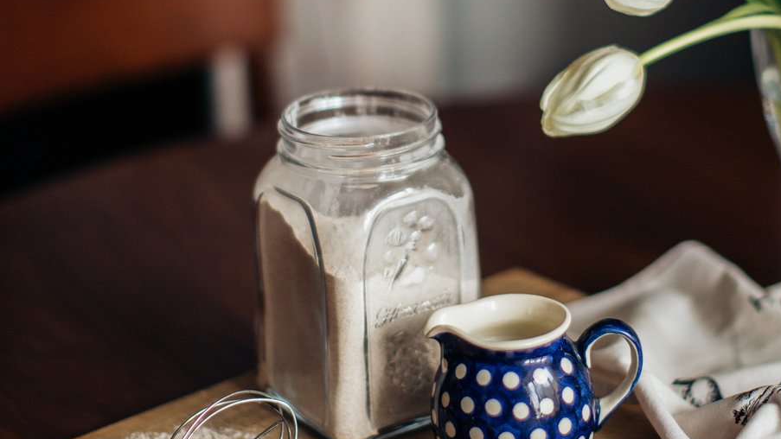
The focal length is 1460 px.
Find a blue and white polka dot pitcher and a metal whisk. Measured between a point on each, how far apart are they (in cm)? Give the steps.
Blue and white polka dot pitcher: at (520, 375), depth ≈ 79.2 cm
Metal whisk: at (234, 403), depth ≈ 83.8 cm
Difference in the image plane ≈ 16.3 cm
Depth difference = 83.8 - 79.2 = 4.6 cm
Straight-line distance = sqrt(difference in the image plane^2 + depth difference^2) = sqrt(16.3^2 + 4.6^2) = 16.9 cm
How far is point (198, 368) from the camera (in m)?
0.985
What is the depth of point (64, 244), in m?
1.180
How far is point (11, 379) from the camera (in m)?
0.975
